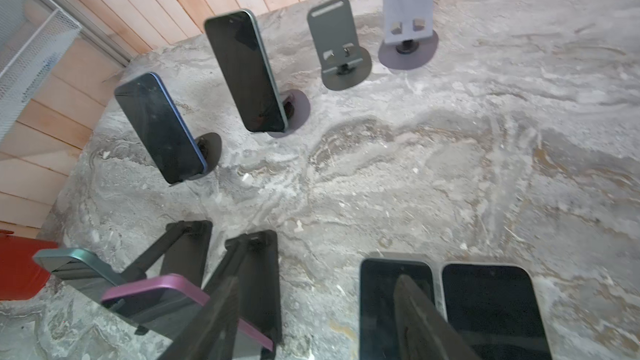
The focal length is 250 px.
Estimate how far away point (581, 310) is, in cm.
19.7
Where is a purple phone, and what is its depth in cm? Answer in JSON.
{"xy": [160, 303], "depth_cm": 18.1}
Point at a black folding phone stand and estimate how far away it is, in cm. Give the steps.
Position in the image: (344, 58)
Opposite edges: (316, 51), (357, 37)
Apparent size = √((357 - 316)² + (51 - 37)²) = 43 px
True size ≈ 5.7 cm
Distance = focal length × true size / apparent size = 250 × 5.7 / 43 = 33.1 cm
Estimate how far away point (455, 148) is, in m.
0.28
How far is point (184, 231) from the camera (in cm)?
33.8
